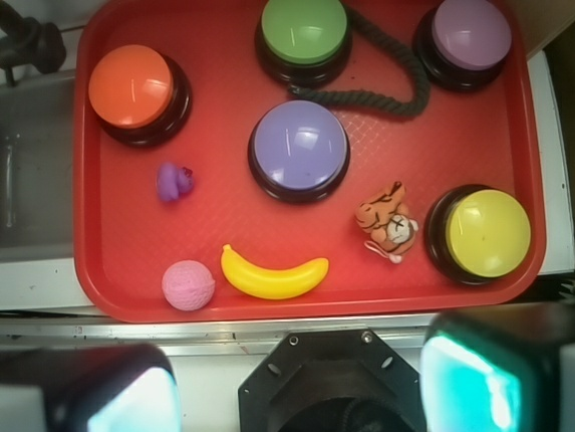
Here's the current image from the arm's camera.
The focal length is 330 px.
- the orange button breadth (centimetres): 7.0
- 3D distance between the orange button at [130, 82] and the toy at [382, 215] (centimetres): 23.1
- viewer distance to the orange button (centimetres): 25.9
